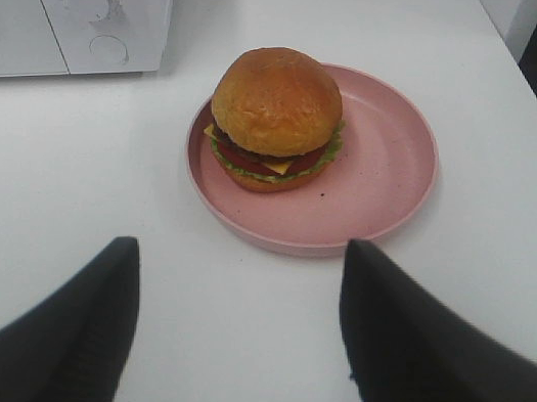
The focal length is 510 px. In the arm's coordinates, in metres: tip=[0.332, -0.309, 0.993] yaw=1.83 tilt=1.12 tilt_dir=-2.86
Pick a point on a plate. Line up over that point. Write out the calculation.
Plate: at (387, 172)
Where the gripper would land: below the picture
Gap right in the picture ≈ 0.109 m
Gap up in the picture ≈ 0.215 m
Picture right, in the arm's axes = (cos(yaw), sin(yaw)) = (cos(1.83), sin(1.83)) = (-0.256, 0.967)
Picture up, in the arm's axes = (-sin(yaw), cos(yaw)) = (-0.967, -0.256)
Move = gap right · picture right + gap up · picture up = 0.109 · (-0.256, 0.967) + 0.215 · (-0.967, -0.256) = (-0.236, 0.050) m
Target = tip + move = (0.332, -0.309) + (-0.236, 0.050) = (0.096, -0.259) m
Distance to move = √((-0.236)² + 0.050²) = 0.241 m
Lined up before moving (within 0.02 m)? 0.241 ≥ 0.02, so no
